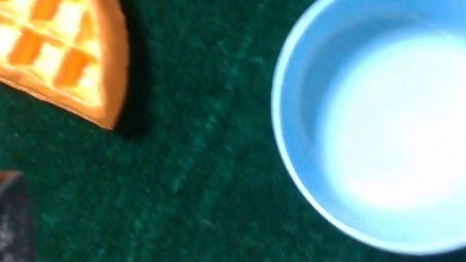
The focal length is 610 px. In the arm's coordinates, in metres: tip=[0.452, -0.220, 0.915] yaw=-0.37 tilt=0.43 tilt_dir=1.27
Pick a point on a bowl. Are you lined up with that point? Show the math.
Bowl: at (280, 102)
Where the gripper would land: (266, 131)
Error right in the image ≈ 0.006 m
Error up in the image ≈ 0.016 m
Image right, in the arm's axes = (cos(yaw), sin(yaw)) = (cos(-0.37), sin(-0.37)) = (0.932, -0.362)
Image up, in the arm's axes = (-sin(yaw), cos(yaw)) = (0.362, 0.932)
Move = error right × image right + error up × image up = 0.006 × (0.932, -0.362) + 0.016 × (0.362, 0.932) = (0.011, 0.013) m
Goal = tip + move = (0.452, -0.220) + (0.011, 0.013) = (0.463, -0.207) m
Distance to move = √(0.011² + 0.013²) = 0.017 m
Lined up (within 0.02 m)? 0.017 < 0.02, so yes
